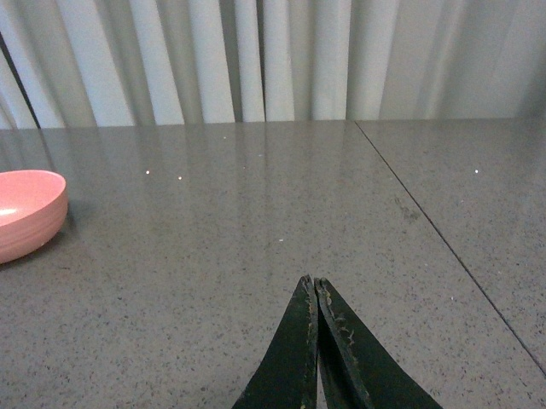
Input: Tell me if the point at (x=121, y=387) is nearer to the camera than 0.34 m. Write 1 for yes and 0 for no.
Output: 1
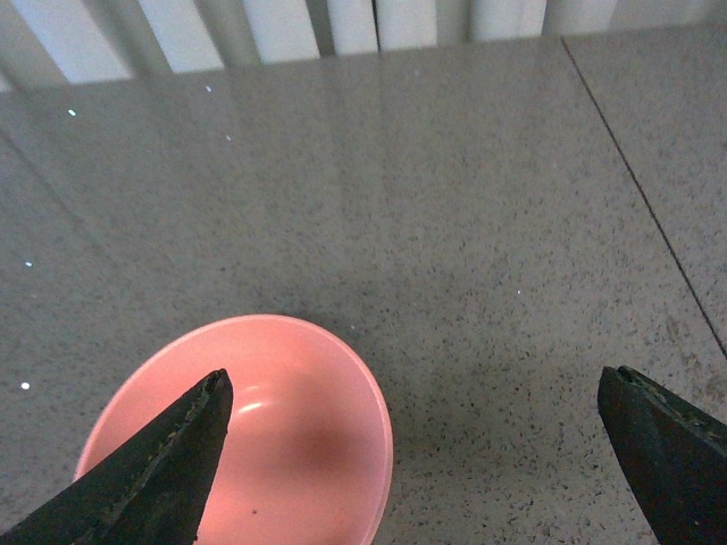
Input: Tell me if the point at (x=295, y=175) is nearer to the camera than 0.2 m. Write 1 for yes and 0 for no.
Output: 0
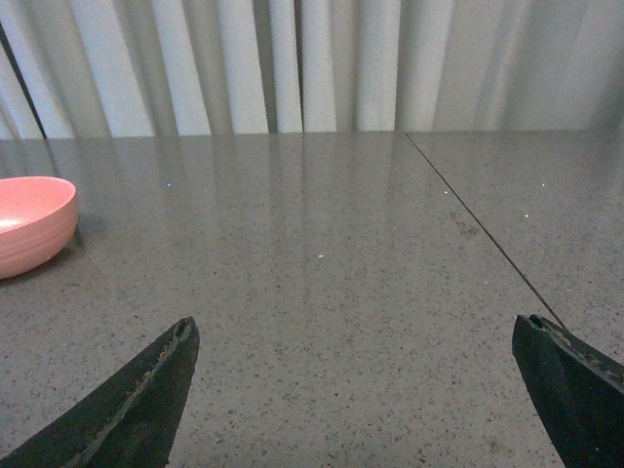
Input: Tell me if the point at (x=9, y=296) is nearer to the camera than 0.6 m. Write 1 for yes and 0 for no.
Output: 1
